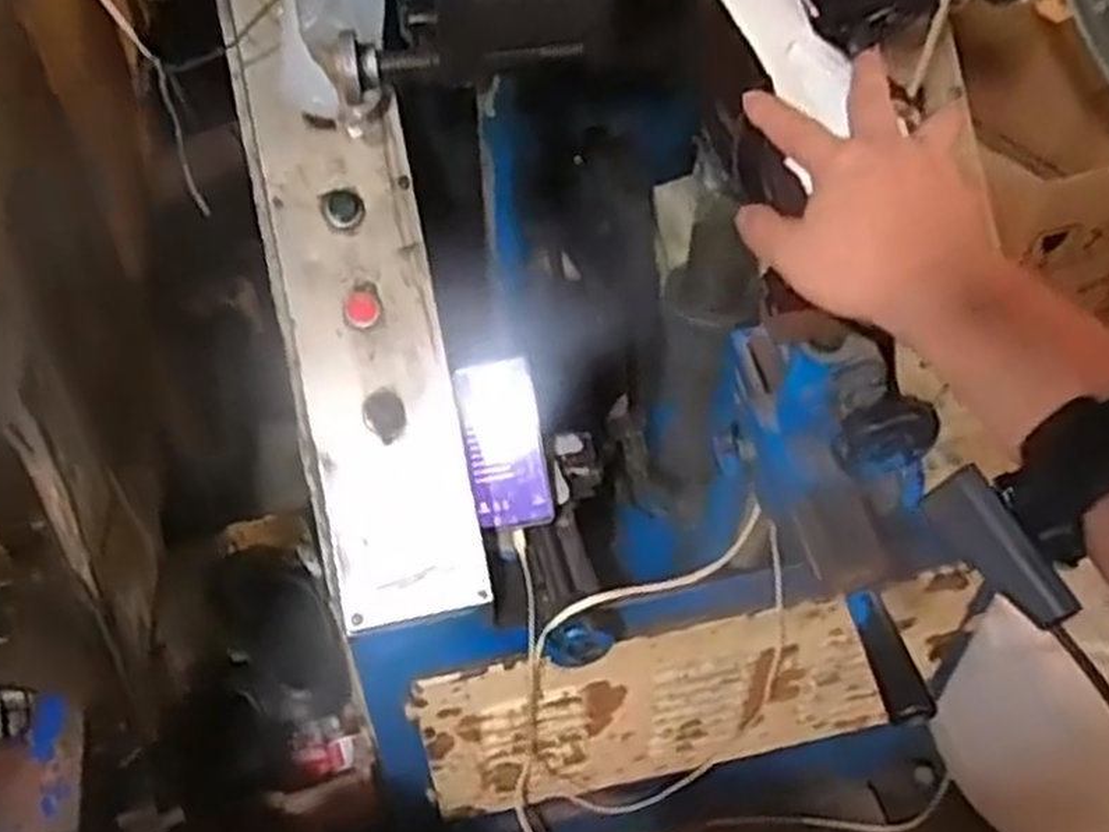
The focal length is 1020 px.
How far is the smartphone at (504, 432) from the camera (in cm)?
95.0
